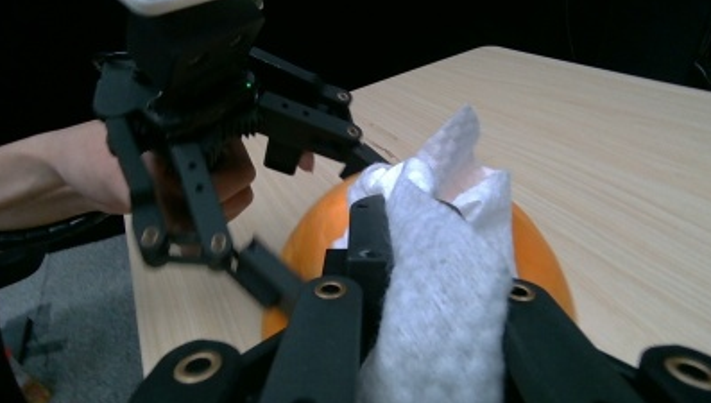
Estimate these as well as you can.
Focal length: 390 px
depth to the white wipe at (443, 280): 7 cm
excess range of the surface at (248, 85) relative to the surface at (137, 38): 3 cm
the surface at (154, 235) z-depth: 13 cm
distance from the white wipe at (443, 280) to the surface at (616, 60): 178 cm
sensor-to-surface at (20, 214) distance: 24 cm
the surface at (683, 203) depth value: 29 cm
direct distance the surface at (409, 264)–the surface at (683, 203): 32 cm
